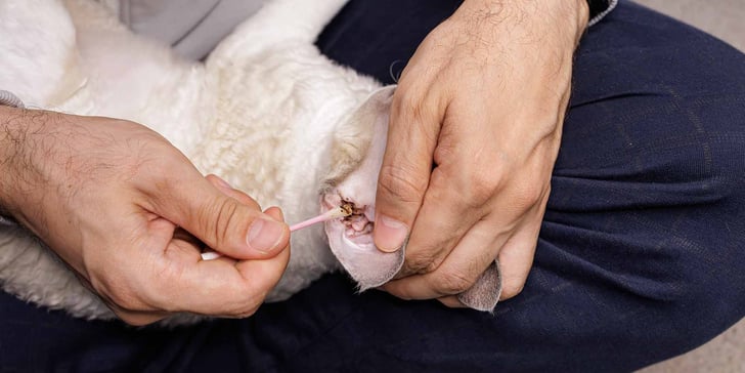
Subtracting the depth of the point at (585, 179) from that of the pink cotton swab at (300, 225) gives -7.1 centimeters.
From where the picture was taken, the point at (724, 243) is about 47.1 centimeters away.
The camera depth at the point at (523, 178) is 43.5 centimeters.
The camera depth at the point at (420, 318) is 49.2 centimeters.
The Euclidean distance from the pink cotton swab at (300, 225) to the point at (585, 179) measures 15.8 centimeters.
